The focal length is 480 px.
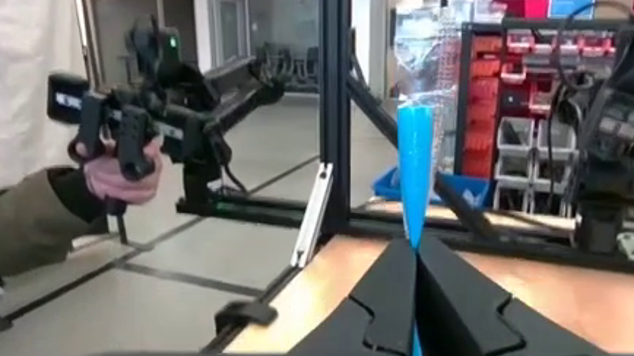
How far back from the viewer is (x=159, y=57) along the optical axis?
647 millimetres

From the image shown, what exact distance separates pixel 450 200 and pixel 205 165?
39.5cm

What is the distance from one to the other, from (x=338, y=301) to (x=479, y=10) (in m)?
2.312

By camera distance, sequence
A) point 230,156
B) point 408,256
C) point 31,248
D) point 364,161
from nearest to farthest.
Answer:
1. point 408,256
2. point 31,248
3. point 230,156
4. point 364,161

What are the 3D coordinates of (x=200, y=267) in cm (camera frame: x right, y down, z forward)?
(-58.5, 45.9, 248.0)

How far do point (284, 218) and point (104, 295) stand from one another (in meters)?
1.822

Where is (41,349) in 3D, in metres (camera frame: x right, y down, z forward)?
(-1.026, 0.644, 1.870)

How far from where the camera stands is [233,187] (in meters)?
0.821

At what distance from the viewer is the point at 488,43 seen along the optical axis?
226.1cm

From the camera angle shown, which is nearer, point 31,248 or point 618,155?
point 618,155

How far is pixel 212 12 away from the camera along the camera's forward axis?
17.557 feet

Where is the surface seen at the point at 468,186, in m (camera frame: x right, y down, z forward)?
(0.776, 0.042, 2.352)

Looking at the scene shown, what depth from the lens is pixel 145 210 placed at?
3.321 metres

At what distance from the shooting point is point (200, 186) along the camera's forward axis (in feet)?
2.578

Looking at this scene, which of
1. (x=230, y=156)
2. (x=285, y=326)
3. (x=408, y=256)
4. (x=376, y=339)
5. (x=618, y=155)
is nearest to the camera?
(x=376, y=339)

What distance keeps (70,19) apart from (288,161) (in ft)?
7.494

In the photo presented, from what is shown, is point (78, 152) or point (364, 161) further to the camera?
point (364, 161)

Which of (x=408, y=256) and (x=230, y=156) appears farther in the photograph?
(x=230, y=156)

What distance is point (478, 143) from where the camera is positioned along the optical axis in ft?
7.992

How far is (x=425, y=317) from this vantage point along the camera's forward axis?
86 mm

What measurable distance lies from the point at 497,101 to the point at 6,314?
7.801ft

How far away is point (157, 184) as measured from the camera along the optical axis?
0.647 metres

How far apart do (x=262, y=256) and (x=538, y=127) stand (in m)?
1.535
